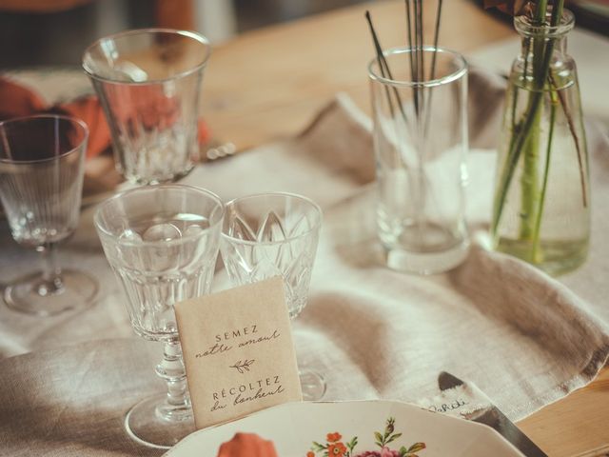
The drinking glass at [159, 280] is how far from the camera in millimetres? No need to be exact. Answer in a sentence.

That's 706 mm.

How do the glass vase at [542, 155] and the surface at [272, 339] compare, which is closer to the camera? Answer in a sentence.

The surface at [272, 339] is closest.

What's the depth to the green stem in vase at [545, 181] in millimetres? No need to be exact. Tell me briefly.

Close to 827 mm.

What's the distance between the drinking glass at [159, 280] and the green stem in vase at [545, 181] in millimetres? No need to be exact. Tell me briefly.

Best guess: 266 mm.

